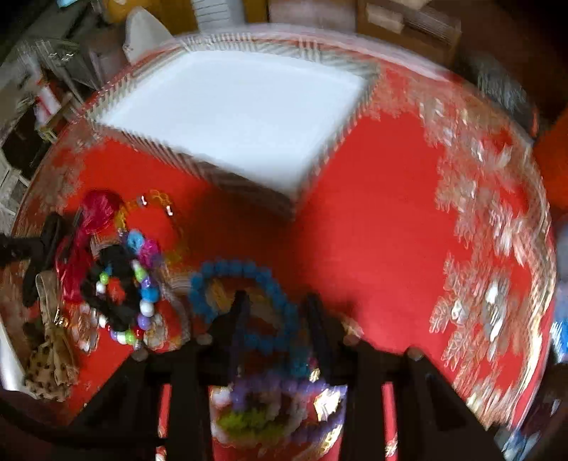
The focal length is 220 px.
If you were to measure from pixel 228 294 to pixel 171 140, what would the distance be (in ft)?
0.536

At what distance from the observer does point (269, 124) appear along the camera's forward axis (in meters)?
0.182

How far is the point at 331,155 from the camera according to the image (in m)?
0.168

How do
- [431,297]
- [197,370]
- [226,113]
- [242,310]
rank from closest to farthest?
[197,370] → [242,310] → [431,297] → [226,113]

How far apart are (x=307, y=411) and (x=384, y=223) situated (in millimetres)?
140

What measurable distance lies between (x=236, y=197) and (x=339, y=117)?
0.136 metres

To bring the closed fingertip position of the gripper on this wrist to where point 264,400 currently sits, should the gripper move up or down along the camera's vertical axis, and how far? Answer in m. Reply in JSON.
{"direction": "down", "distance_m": 0.054}

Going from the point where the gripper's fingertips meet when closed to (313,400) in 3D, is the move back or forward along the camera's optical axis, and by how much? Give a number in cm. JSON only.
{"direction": "back", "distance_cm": 2.2}

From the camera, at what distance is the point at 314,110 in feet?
0.621

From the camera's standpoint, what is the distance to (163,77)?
252mm

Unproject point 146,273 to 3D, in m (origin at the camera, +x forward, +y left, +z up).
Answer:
(0.129, 0.087, -0.021)

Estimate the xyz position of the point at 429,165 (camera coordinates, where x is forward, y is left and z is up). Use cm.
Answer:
(16.6, -15.5, 7.7)

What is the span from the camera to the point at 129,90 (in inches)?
8.57

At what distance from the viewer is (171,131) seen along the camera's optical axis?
0.190 meters

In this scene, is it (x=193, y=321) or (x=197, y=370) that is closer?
(x=197, y=370)

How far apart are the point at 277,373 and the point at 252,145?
0.172 m

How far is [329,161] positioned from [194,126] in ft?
0.457

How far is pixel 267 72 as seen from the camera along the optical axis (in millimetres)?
221

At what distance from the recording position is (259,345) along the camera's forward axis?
0.118 metres

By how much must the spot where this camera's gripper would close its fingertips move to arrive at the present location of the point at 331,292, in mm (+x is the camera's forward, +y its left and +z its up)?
(2, -35, 5)

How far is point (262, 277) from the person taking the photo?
0.131m

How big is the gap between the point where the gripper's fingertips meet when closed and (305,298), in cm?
1.8

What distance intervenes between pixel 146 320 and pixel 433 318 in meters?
0.196

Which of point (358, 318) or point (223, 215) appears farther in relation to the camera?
point (223, 215)

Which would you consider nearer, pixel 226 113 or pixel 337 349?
pixel 337 349

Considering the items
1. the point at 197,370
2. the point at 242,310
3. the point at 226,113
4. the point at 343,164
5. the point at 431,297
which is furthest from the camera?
the point at 226,113

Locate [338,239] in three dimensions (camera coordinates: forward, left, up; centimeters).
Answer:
(14.4, -4.4, 0.2)
